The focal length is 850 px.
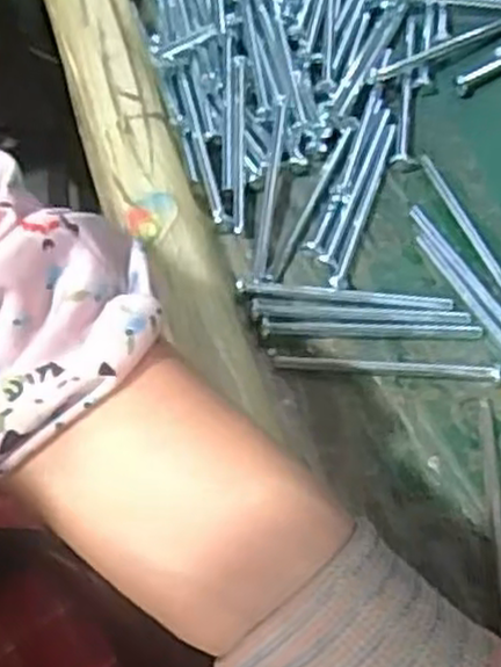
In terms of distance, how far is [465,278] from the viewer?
0.40m

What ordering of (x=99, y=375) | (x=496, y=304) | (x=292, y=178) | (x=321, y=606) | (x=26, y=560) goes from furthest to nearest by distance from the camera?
(x=292, y=178), (x=496, y=304), (x=26, y=560), (x=99, y=375), (x=321, y=606)

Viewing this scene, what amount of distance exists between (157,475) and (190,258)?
0.584 ft

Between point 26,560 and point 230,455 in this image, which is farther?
point 26,560

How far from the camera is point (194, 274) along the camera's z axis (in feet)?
1.29

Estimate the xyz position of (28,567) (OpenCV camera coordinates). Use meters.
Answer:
(-0.090, 0.095, 0.338)

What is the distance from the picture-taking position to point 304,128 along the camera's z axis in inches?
17.33

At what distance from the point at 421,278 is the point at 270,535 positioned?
0.704 ft

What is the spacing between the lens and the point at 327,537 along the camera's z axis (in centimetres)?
22.3

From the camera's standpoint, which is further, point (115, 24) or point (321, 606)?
point (115, 24)

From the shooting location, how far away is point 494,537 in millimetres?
346

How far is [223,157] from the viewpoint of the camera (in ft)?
1.49

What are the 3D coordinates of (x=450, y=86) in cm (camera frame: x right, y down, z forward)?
(10.5, -12.8, 46.1)

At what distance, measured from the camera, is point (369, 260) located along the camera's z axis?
1.371ft

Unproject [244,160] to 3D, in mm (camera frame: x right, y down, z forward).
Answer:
(-3, -88, 453)

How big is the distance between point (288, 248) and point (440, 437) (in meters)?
0.12

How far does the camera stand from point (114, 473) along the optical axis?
241 millimetres

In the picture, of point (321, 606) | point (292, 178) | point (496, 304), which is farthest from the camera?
point (292, 178)

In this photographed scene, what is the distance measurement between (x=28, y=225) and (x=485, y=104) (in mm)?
299

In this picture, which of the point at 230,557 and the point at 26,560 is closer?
the point at 230,557

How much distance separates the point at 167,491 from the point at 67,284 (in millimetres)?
65

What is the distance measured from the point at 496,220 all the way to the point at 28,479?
270 millimetres

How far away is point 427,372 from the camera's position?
15.13 inches
